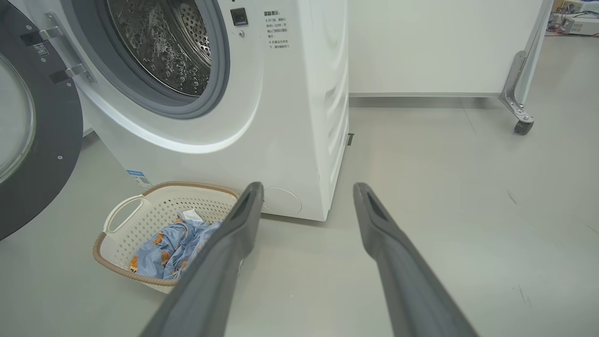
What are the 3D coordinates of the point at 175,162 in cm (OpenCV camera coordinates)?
(-30.4, -5.5, 56.6)

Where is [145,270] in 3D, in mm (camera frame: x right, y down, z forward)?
(-332, 189, 491)

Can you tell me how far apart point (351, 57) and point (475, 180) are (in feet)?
2.045

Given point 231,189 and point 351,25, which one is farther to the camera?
point 351,25

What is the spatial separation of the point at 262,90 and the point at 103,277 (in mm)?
636

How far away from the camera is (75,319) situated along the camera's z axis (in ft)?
1.647

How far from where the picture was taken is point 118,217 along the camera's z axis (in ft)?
1.719

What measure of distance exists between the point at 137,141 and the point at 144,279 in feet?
1.112

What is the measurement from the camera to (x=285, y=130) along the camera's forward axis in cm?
41.2

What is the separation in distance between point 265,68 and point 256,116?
8.7 centimetres

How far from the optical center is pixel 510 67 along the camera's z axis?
0.768m

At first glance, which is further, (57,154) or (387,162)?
(387,162)

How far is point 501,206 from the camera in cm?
56.0

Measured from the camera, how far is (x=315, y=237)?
1.891ft

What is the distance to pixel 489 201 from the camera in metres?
0.576

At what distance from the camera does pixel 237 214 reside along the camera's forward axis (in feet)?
0.294

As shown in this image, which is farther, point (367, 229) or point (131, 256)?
point (131, 256)
